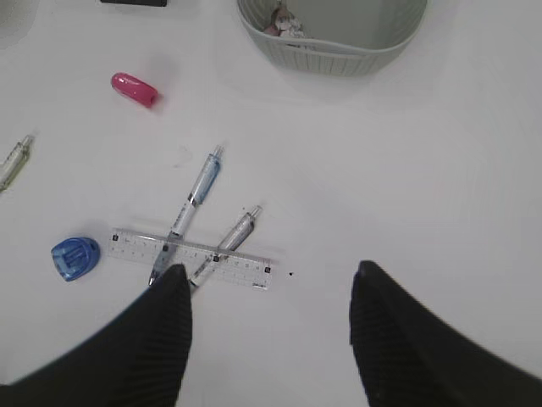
Compute the distance along the gripper's forward axis from the finger tips to the ruler @ column 246, row 270.
8.9 inches
Exercise: find the lateral displacement from the fingertips to the ruler @ column 246, row 270.
left by 0.7 inches
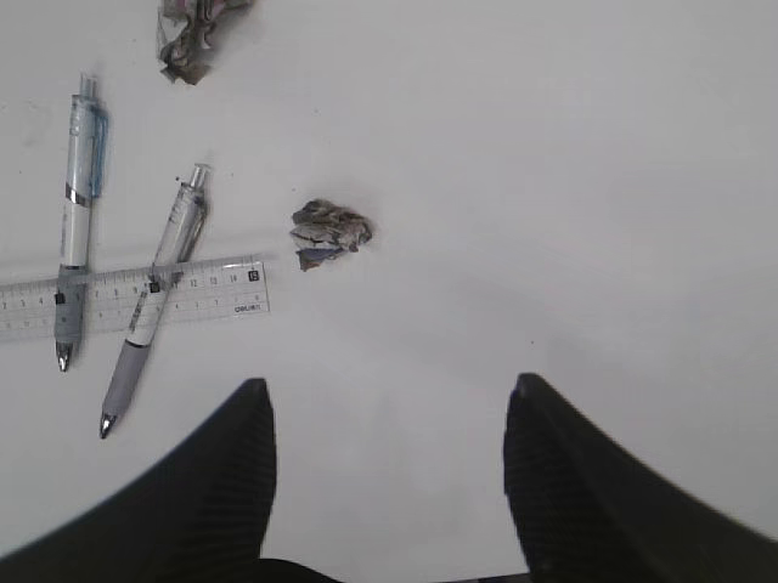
Compute the distance along the gripper's forward axis from the finger tips to the wad @ column 330, row 232.
6.2 inches
Exercise: find the lateral displacement from the fingertips to the wad @ column 330, row 232.
left by 0.9 inches
